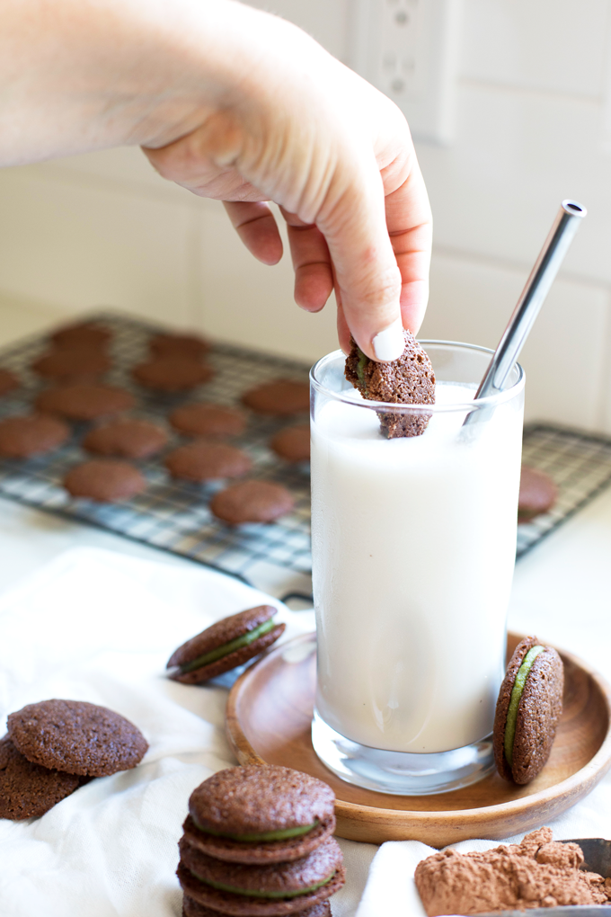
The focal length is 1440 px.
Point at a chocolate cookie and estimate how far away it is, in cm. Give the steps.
Pixel: (260, 814)
Opposite edges: (186, 822), (332, 811)
Span in pixels = √((332 − 186)² + (822 − 811)²) = 146 px
Actual span ≈ 4.3 cm
Distance = focal length × actual span / span in pixels = 1440 × 4.3 / 146 = 42.4 cm
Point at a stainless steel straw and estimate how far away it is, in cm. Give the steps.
Pixel: (530, 301)
Opposite edges: (470, 422), (576, 201)
Span in pixels = √((576 − 470)² + (422 − 201)²) = 245 px
Actual span ≈ 7.6 cm
Distance = focal length × actual span / span in pixels = 1440 × 7.6 / 245 = 44.7 cm
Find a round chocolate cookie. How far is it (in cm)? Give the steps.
Pixel: (528, 712)
Opposite edges: (516, 781), (535, 638)
Span in pixels = √((535 − 516)² + (781 − 638)²) = 144 px
Actual span ≈ 4.9 cm
Distance = focal length × actual span / span in pixels = 1440 × 4.9 / 144 = 49.0 cm
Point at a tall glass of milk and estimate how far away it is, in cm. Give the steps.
Pixel: (413, 576)
Opposite edges: (398, 792), (428, 341)
Span in pixels = √((428 − 398)² + (792 − 341)²) = 452 px
Actual span ≈ 15.1 cm
Distance = focal length × actual span / span in pixels = 1440 × 15.1 / 452 = 48.1 cm
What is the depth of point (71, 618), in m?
0.605
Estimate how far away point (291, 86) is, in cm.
41.1
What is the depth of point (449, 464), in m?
0.454
